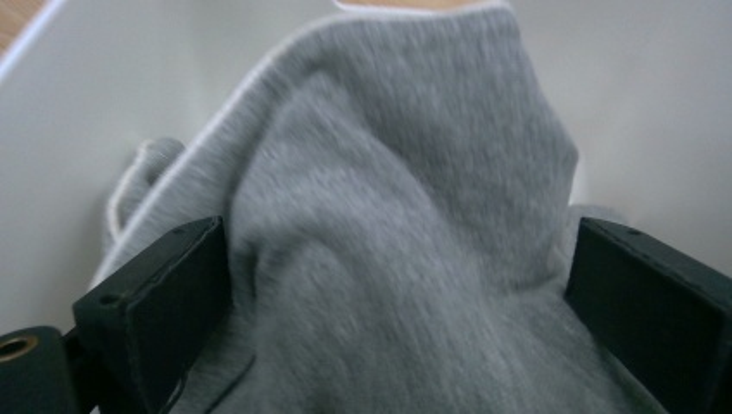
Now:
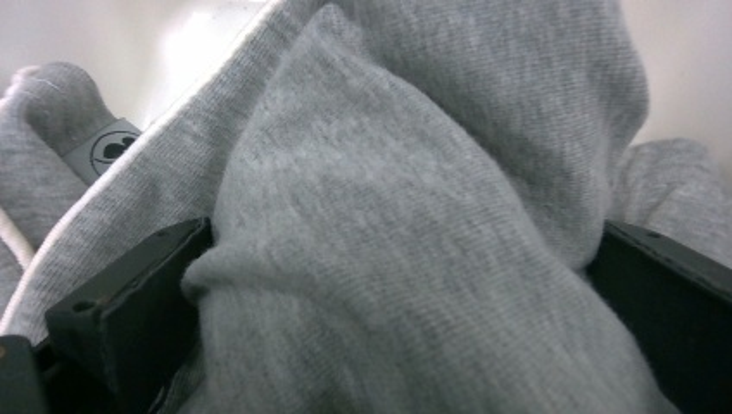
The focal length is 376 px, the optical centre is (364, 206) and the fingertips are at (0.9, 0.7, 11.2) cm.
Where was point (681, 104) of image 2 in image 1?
[613, 180]
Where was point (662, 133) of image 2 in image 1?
[599, 200]
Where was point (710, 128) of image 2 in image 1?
[634, 200]
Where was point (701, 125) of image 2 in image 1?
[629, 198]
